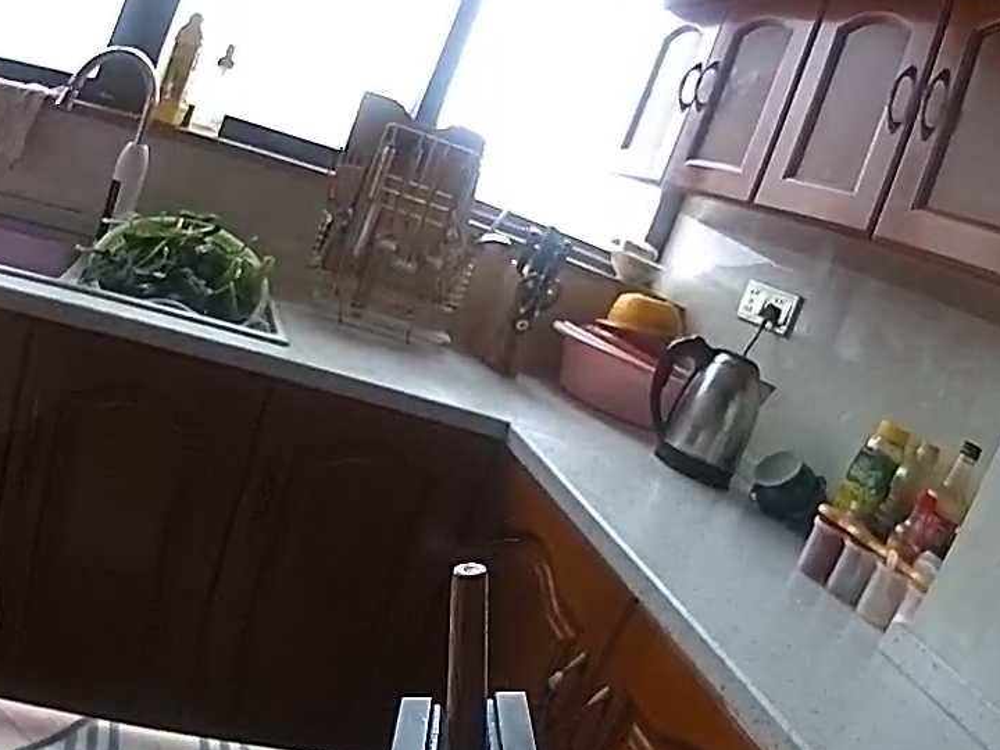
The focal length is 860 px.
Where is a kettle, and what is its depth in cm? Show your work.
Pixel: (704, 425)
Opposite edges: (650, 384), (752, 431)
Size in pixels = sqrt((752 - 650)^2 + (431 - 384)^2) = 112 px
Physical size: about 19.5 cm
Distance = focal length * physical size / size in pixels = 860 * 19.5 / 112 = 149.7 cm
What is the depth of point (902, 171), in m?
0.97
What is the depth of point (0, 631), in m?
1.21
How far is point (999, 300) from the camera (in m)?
0.97
